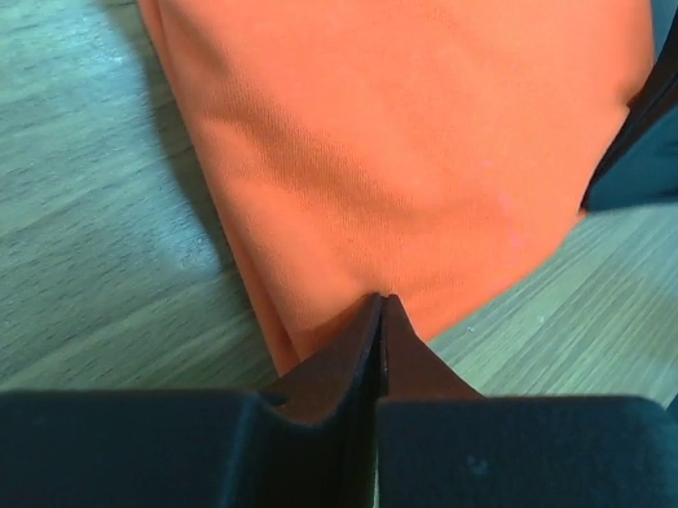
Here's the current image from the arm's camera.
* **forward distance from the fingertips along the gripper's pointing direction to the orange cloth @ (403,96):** 1.7 inches.
